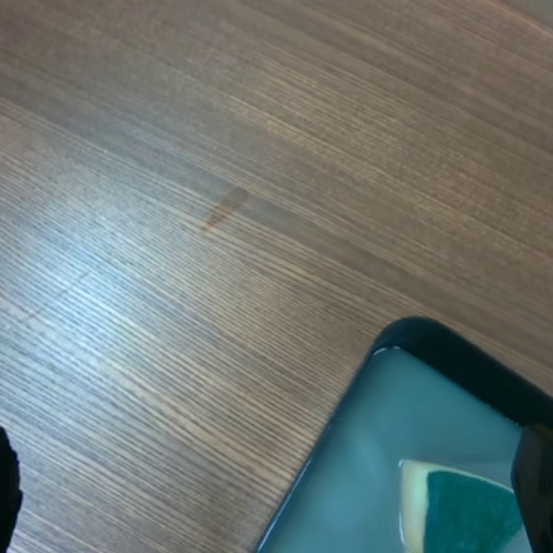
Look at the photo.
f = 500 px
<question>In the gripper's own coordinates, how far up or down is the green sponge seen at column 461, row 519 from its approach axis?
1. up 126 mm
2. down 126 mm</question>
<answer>2</answer>
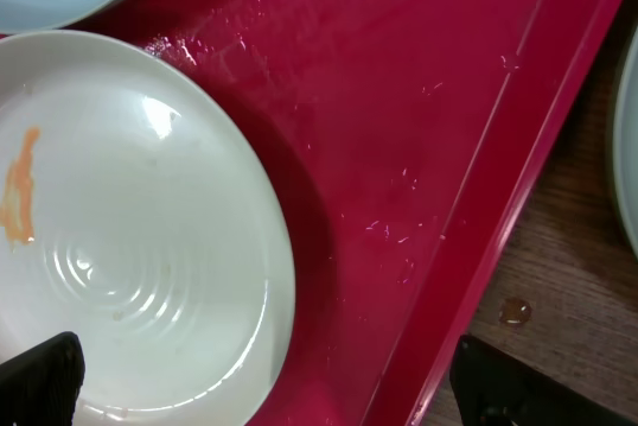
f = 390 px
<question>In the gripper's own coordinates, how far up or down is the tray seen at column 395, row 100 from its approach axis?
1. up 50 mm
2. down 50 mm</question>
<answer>1</answer>
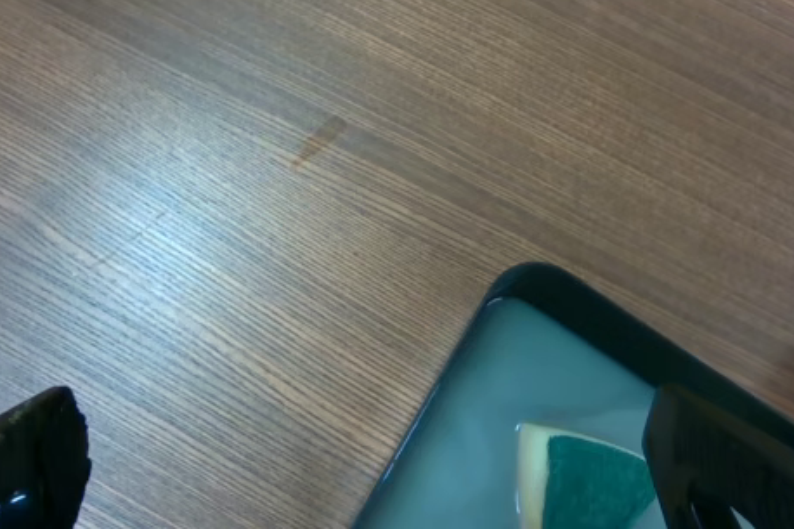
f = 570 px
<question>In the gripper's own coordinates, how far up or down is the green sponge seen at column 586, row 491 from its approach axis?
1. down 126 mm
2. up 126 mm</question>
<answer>1</answer>
